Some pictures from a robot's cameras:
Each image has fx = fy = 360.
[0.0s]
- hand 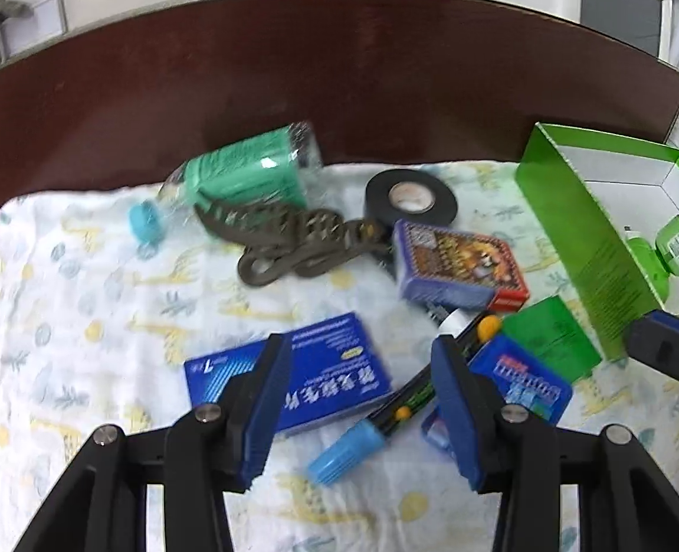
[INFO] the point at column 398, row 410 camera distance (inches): 6.8
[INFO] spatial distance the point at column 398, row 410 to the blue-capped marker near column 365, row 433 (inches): 0.8
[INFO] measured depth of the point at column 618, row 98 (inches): 9.9
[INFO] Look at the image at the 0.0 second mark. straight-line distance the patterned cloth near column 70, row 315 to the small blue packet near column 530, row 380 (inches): 11.9
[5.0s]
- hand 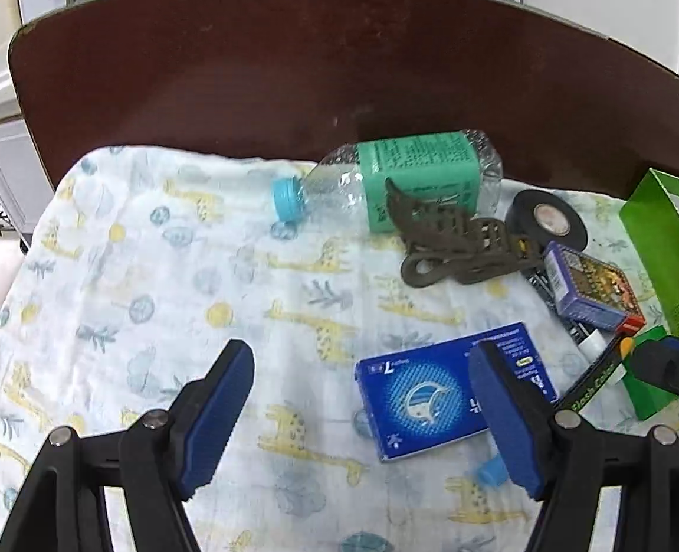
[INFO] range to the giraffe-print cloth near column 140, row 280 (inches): 8.8
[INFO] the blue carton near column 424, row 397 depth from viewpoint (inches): 6.8
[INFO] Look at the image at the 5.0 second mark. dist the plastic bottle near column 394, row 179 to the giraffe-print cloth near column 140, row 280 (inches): 7.2
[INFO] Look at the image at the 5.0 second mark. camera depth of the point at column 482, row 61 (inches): 7.9
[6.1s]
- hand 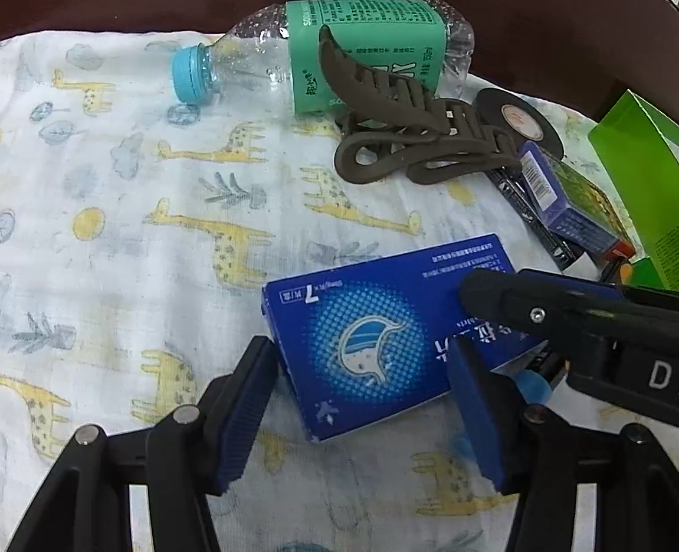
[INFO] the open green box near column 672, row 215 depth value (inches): 7.3
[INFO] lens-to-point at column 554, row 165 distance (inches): 6.8
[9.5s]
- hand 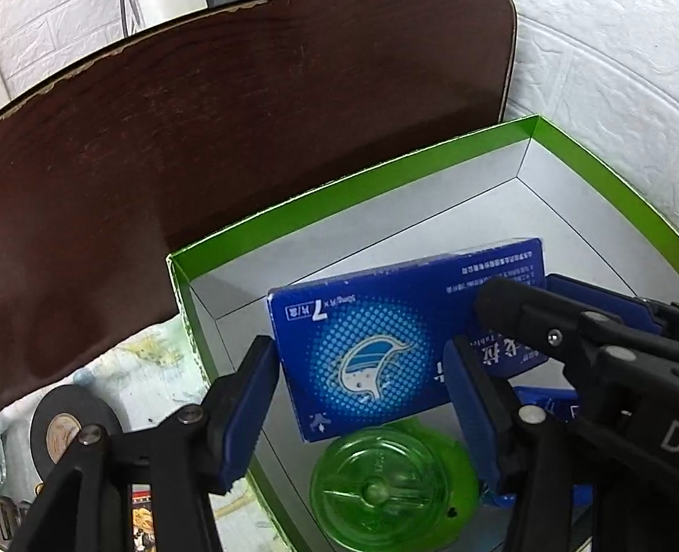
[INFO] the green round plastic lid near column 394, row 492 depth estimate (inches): 3.7
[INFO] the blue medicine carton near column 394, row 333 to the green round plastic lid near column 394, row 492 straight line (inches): 2.0
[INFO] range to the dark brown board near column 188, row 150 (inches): 5.5
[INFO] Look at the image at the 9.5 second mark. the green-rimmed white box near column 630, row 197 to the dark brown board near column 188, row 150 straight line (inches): 10.6
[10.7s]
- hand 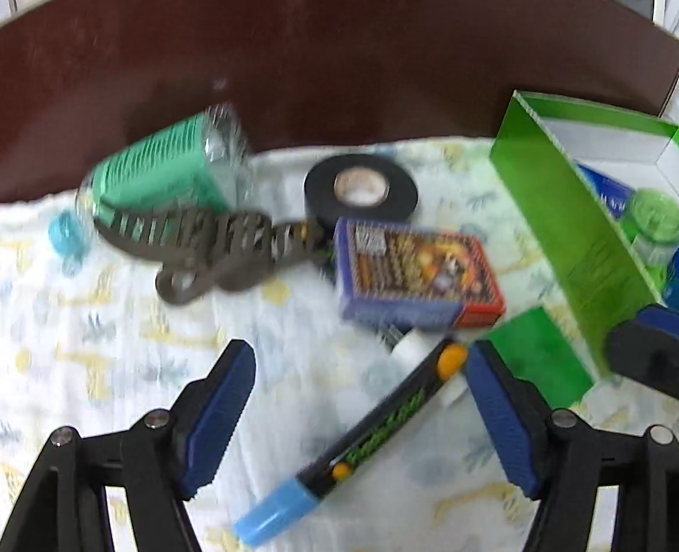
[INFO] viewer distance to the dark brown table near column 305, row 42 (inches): 7.1
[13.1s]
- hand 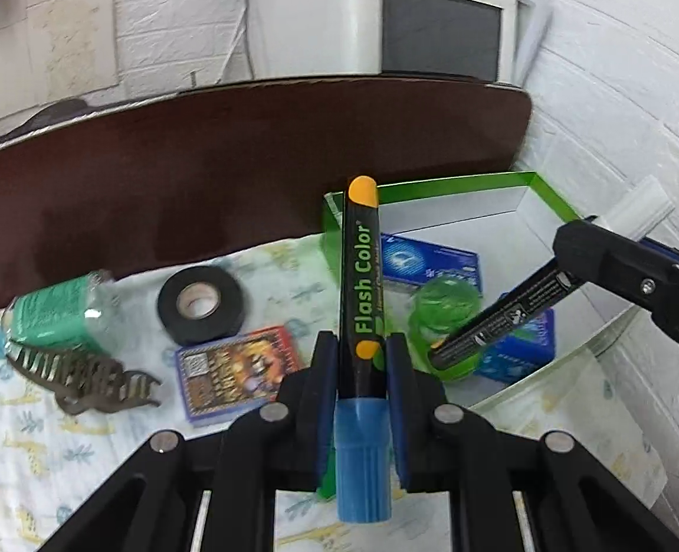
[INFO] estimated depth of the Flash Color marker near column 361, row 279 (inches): 4.9
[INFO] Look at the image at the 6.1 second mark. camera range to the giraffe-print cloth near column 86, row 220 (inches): 5.1
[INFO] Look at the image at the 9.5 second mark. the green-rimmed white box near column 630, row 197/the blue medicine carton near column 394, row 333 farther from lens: green-rimmed white box
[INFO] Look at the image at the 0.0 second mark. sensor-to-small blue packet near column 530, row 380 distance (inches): 5.8
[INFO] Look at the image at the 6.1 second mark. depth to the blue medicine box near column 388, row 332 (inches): 4.7
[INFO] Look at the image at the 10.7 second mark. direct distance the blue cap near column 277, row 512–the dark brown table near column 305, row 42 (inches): 9.4
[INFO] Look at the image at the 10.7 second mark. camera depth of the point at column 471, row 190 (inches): 10.1
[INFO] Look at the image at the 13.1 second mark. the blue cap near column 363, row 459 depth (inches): 3.8
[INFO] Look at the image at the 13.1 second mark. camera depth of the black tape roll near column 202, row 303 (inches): 10.9
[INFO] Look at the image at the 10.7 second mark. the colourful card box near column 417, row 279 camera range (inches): 7.0
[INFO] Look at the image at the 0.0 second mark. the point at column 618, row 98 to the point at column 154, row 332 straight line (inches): 18.1
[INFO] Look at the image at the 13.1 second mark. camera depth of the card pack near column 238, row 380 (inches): 9.5
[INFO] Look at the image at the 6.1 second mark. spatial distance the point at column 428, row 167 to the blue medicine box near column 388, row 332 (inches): 3.9
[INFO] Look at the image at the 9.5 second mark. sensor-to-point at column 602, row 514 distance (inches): 1.8
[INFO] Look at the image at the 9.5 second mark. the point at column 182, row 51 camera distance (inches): 4.3
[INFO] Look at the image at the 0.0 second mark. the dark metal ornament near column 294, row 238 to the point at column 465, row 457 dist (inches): 6.7
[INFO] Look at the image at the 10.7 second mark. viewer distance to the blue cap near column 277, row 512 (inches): 5.0
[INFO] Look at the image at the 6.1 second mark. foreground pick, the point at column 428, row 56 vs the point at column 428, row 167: point at column 428, row 56
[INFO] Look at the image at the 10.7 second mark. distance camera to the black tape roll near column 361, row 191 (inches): 8.9
